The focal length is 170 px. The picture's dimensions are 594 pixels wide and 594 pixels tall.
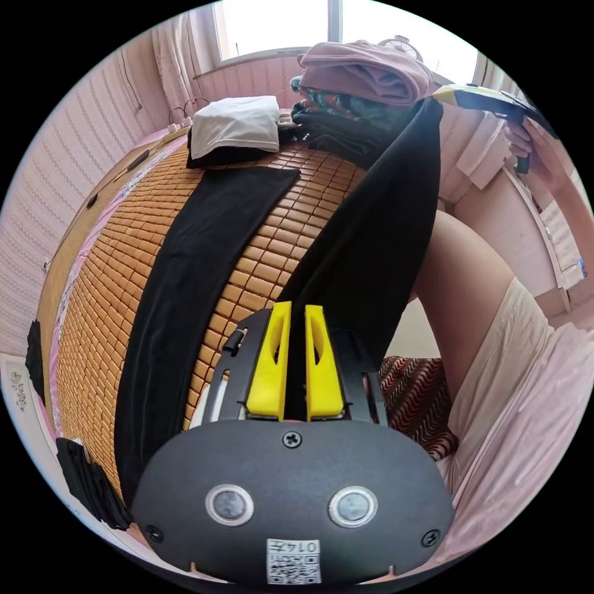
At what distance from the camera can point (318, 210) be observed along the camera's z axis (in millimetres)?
291

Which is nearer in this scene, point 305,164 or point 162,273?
point 162,273

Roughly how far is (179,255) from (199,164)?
0.301 meters

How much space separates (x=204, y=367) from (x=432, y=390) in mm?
464

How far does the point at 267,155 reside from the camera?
0.355 m

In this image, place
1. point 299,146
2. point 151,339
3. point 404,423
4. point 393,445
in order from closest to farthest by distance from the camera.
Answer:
1. point 393,445
2. point 151,339
3. point 404,423
4. point 299,146

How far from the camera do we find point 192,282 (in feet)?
0.833

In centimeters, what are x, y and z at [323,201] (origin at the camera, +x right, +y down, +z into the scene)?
(4.8, -19.4, 29.9)

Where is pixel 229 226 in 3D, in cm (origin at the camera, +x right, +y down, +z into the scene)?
(-12.6, -13.9, 28.4)

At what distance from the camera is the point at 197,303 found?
0.244 metres

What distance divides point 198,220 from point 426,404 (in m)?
0.630

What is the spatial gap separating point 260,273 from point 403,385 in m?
0.487

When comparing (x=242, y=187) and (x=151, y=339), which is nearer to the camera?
(x=151, y=339)

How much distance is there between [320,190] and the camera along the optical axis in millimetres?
308

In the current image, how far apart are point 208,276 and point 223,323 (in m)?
0.084

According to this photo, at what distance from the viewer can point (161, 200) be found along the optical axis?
33.8 cm

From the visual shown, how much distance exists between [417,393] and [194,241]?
0.597 m

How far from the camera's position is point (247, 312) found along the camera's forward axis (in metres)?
0.241

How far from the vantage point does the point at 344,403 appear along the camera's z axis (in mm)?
62

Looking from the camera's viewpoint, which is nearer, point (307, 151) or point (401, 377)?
point (307, 151)

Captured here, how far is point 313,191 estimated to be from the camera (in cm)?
30.7

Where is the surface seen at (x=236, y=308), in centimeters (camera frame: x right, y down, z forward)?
(-9.0, 0.8, 24.2)

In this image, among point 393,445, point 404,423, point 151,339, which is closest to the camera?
point 393,445
